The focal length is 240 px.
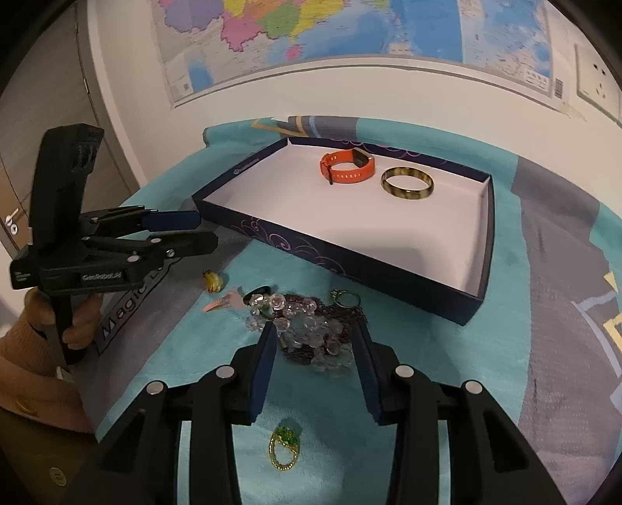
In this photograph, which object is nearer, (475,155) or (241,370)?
(241,370)

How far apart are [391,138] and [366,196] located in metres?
0.151

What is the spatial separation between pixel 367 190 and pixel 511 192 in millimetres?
225

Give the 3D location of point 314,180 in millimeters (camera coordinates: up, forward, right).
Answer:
(109, 280, 3)

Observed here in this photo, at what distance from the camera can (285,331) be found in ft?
0.494

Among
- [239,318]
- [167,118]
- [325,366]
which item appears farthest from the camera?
[167,118]

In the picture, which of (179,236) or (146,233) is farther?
(146,233)

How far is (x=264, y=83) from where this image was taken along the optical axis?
365mm

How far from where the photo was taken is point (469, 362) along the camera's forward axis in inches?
4.62

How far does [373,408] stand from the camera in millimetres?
71

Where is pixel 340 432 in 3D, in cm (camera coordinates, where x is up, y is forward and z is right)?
(-8.9, 10.7, 1.5)

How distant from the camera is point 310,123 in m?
0.369

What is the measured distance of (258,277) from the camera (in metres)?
0.191

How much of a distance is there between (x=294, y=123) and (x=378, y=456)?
47.7 centimetres

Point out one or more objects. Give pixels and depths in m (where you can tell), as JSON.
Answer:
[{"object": "silver ring", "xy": [338, 297]}, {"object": "dark blue tray", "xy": [350, 260], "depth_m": 0.160}, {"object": "amber bangle", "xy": [406, 192]}, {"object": "pink clip", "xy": [222, 305], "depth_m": 0.176}, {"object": "dark chain", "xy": [299, 354]}, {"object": "green stone", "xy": [286, 435], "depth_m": 0.104}]

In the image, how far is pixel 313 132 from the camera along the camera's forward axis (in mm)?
379

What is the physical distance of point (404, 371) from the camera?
7.5cm

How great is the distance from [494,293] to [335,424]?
14.8 centimetres
